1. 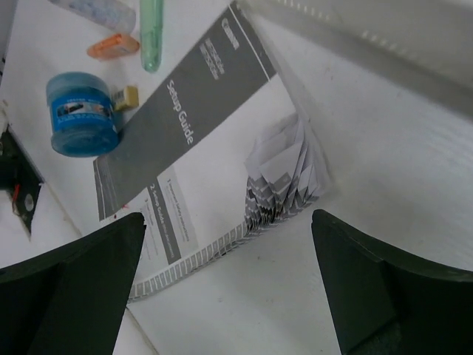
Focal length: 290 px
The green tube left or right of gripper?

left

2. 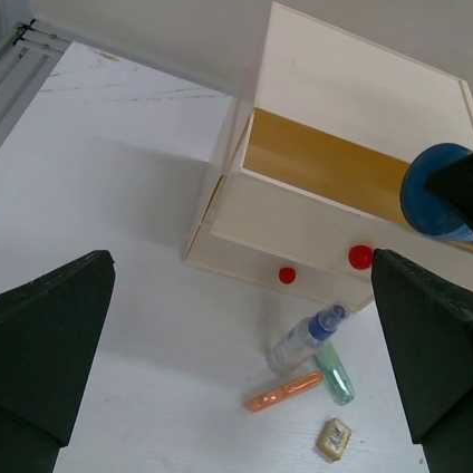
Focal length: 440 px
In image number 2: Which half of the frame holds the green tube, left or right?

right

